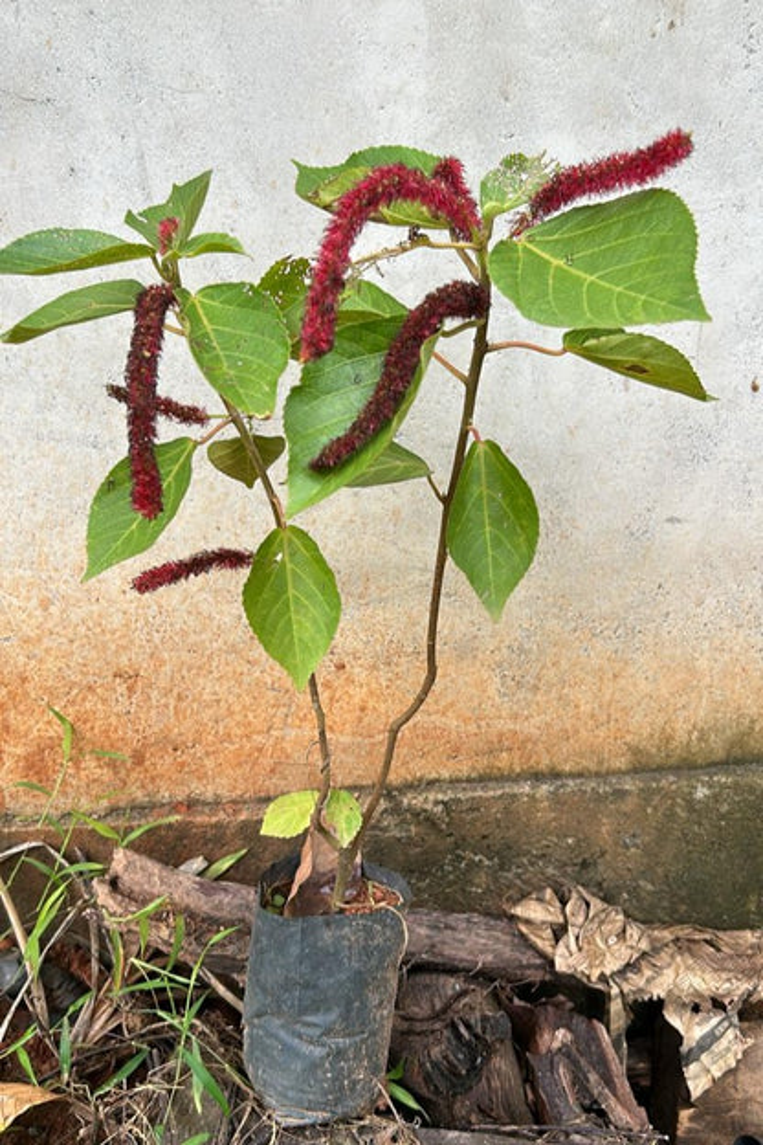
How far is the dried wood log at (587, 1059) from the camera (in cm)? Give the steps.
Opposite edges: (510, 1004), (648, 1132)
True size ≈ 27.2 cm
Apparent size = √((648 − 510)² + (1132 − 1004)²) = 188 px
Focal length ≈ 970 px
Distance = focal length × true size / apparent size = 970 × 27.2 / 188 = 140.3 cm
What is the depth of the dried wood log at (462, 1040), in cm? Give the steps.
Opposite edges: (460, 975), (460, 1128)
True size ≈ 22.3 cm
Apparent size = 1128 − 975 = 153 px
Distance = focal length × true size / apparent size = 970 × 22.3 / 153 = 141.4 cm
